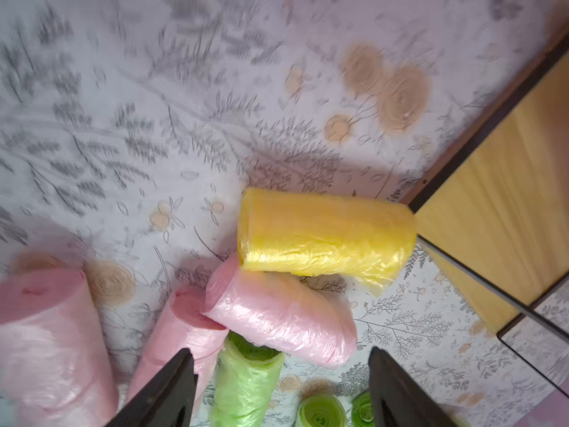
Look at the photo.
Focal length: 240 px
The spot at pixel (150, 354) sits 6.9 in from the camera.
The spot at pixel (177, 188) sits 6.7 in from the camera.
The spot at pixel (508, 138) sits 8.2 in from the camera.
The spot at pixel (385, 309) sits 10.7 in from the camera.
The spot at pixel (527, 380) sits 17.9 in from the camera.
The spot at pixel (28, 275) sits 6.2 in from the camera.
